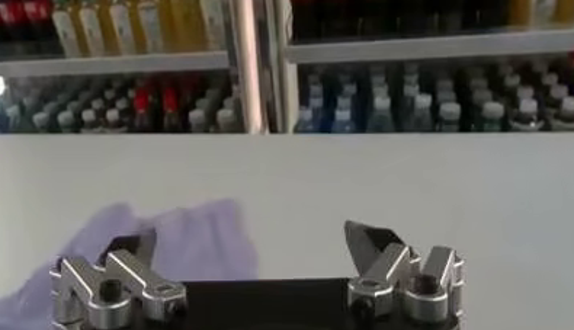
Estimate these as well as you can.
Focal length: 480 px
Estimate how far from the lens the sleeve at (183,239) is.
A: 37 cm B: 17 cm C: 53 cm D: 25 cm
Answer:
A
Estimate how far from the lens point (404,151) is.
A: 45 cm B: 80 cm C: 25 cm
Answer:
A
Estimate how far from the lens point (528,314) is.
A: 18 cm B: 80 cm C: 30 cm D: 49 cm
Answer:
C
Estimate how far from the lens point (555,183) is.
A: 40 cm B: 21 cm
Answer:
A
Estimate how far from the lens point (503,34) is.
A: 91 cm B: 46 cm C: 23 cm D: 12 cm
Answer:
A
